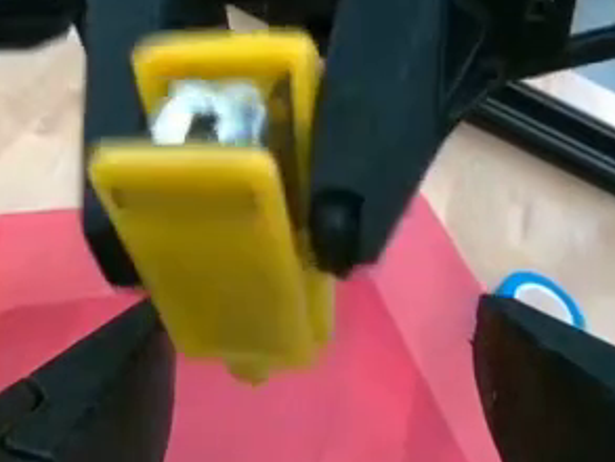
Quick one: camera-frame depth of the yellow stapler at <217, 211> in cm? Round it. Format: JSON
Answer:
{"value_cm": 6}
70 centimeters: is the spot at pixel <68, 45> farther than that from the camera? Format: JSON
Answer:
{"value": false}
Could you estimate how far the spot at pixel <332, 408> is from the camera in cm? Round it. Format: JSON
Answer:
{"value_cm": 38}
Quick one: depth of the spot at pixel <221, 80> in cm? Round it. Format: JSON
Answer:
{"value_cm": 6}
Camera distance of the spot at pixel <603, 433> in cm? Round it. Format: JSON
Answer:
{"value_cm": 8}
